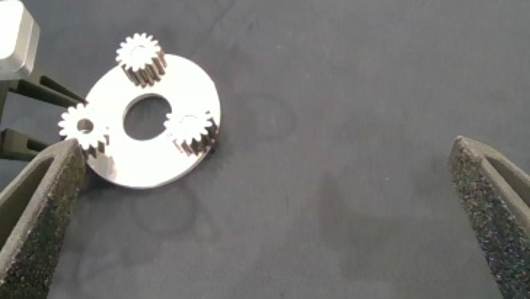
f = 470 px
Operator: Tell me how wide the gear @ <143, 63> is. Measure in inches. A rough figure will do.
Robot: 2 in
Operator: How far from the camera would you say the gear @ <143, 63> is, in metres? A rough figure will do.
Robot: 0.43 m
